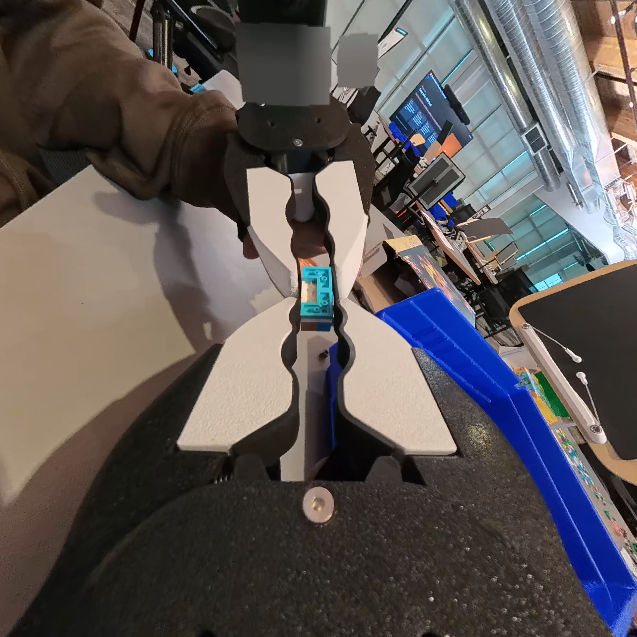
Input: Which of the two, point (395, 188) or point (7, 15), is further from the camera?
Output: Point (395, 188).
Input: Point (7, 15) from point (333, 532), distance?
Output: 39.4 cm.
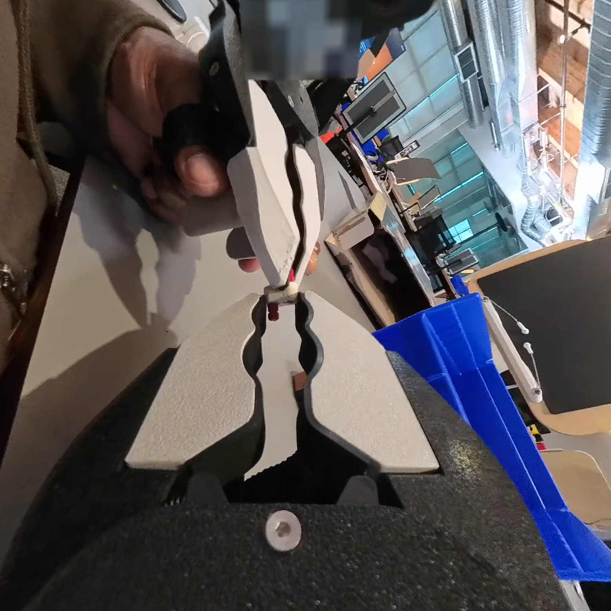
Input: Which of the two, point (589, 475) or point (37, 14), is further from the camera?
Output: Point (589, 475).
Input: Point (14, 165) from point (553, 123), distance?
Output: 715.4 cm.
